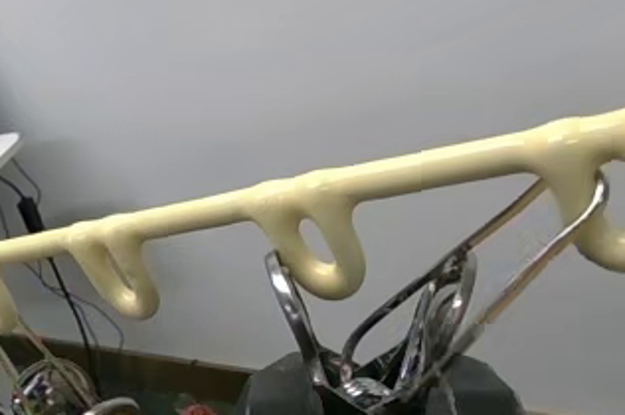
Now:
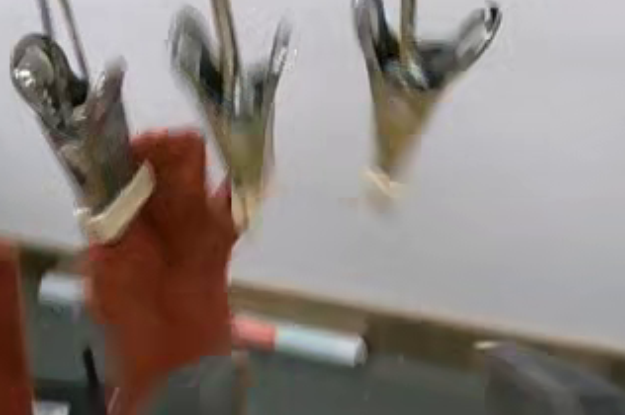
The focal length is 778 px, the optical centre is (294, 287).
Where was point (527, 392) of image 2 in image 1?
on the gripper
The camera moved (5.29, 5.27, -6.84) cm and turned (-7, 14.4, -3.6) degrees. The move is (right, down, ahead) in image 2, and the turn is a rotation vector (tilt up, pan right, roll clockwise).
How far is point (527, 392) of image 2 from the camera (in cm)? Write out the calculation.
Match in image 1: it moves with the camera, so can't triangulate
Depth ≈ 8.8 cm
